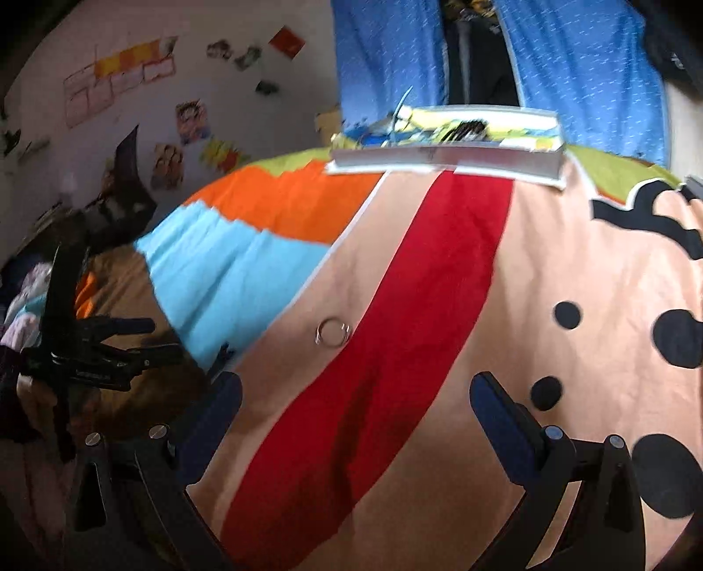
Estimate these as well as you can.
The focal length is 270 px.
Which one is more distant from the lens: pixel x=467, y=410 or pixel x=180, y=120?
pixel x=180, y=120
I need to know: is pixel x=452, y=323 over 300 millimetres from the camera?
no
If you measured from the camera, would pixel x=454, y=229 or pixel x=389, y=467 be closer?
pixel x=389, y=467
